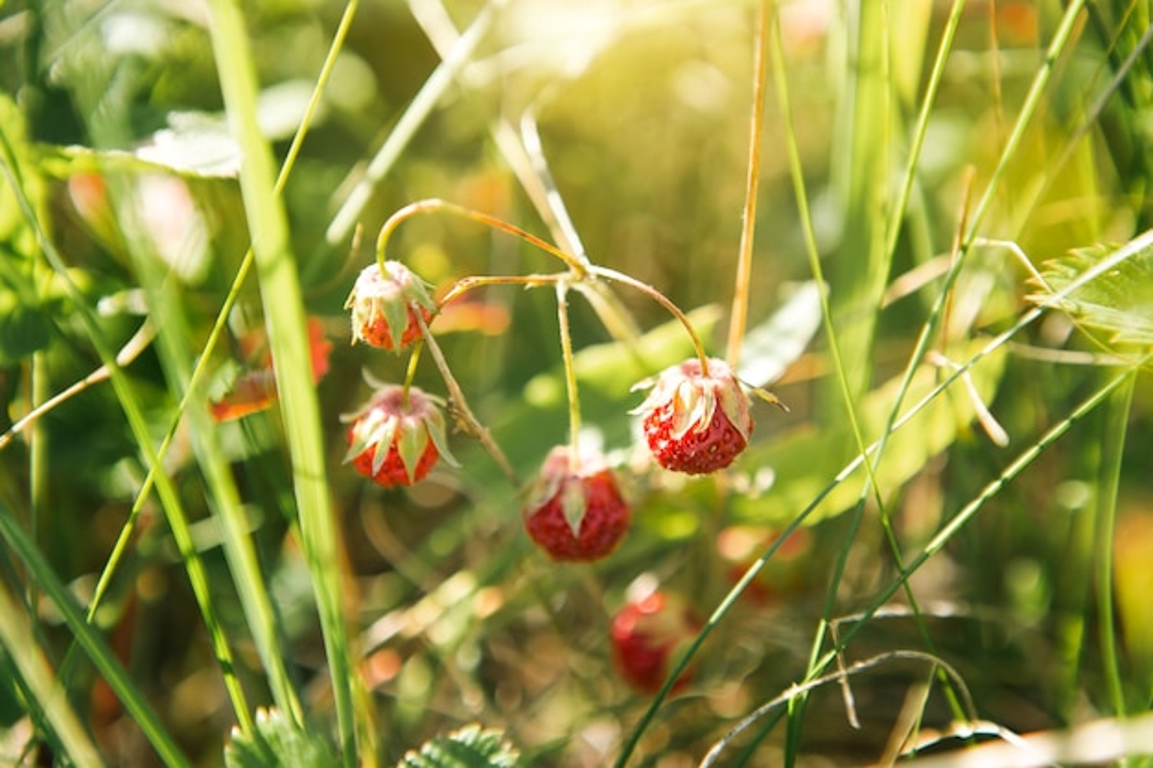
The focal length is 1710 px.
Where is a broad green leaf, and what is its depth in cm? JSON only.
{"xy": [901, 452], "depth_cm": 22.9}
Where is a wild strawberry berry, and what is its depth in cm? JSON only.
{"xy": [697, 417], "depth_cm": 19.8}
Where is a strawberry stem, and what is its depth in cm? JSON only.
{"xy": [476, 218], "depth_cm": 20.2}
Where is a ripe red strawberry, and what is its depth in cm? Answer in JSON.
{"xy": [575, 507], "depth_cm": 21.2}
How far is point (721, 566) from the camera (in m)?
0.251
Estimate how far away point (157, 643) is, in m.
0.264
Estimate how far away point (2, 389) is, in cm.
24.2
